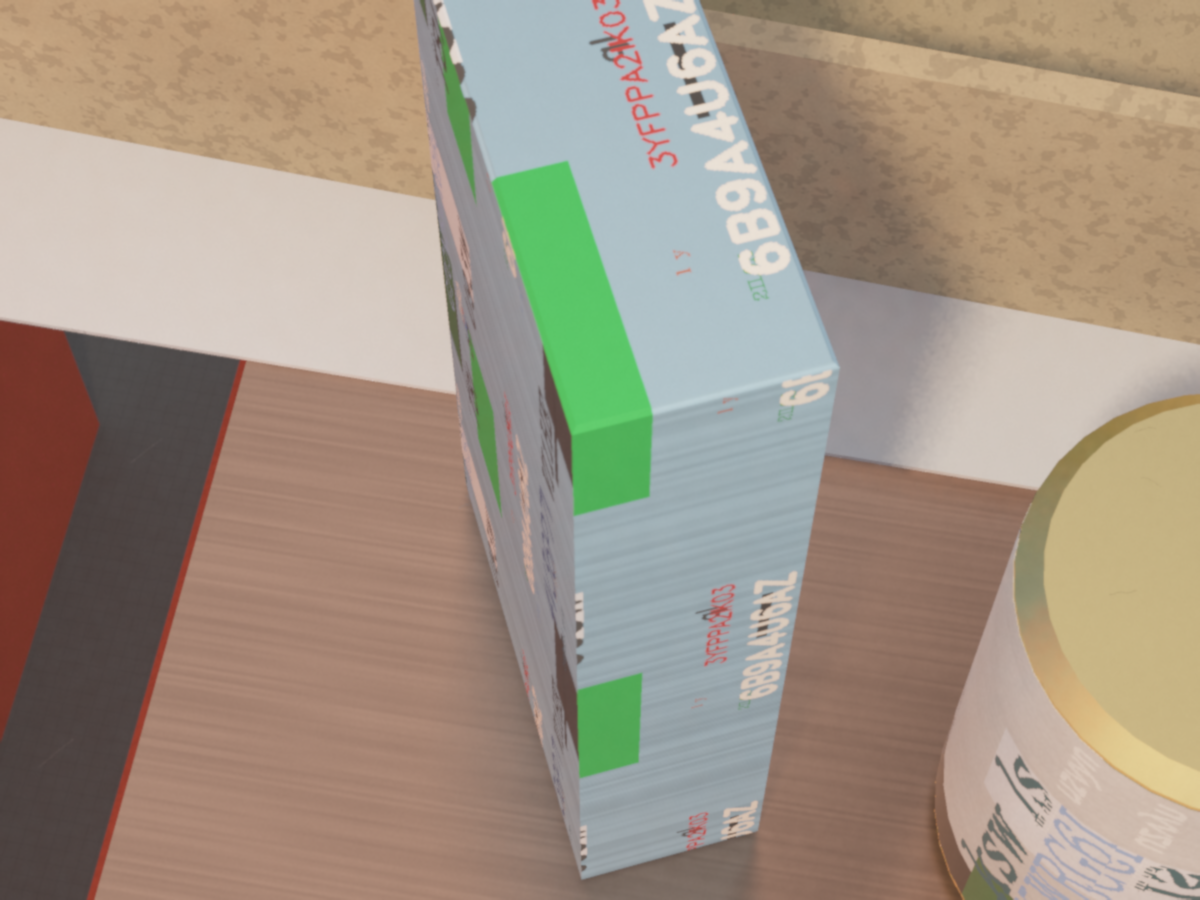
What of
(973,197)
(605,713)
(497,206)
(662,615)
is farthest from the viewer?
(973,197)

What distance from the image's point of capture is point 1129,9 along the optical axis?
0.560 meters

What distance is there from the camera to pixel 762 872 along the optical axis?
1.533ft

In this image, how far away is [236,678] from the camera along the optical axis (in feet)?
1.596

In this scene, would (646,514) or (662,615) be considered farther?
(662,615)

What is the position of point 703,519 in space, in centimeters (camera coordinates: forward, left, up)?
(33.8, -1.5, -1.0)

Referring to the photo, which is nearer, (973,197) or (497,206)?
(497,206)

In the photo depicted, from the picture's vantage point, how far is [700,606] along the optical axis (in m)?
0.365

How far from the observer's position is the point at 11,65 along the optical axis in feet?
1.737

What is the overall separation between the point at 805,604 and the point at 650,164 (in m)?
0.188

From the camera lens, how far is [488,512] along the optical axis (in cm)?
46.6

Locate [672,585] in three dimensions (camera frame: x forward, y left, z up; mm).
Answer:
(355, -11, -20)

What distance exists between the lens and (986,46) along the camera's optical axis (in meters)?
0.555

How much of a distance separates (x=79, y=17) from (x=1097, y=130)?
0.213 metres

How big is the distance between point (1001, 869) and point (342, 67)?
0.695ft

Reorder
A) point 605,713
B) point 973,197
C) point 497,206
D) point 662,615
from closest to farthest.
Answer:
point 497,206
point 662,615
point 605,713
point 973,197

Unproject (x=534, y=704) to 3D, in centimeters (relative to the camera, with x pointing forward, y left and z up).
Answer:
(47.2, 1.3, -5.0)

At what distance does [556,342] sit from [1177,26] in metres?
0.297

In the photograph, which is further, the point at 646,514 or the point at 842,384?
the point at 842,384

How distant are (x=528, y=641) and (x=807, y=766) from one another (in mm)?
67

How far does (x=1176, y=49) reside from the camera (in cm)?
55.5

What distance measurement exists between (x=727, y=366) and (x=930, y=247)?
0.213m

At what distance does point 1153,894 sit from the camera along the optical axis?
0.398 m
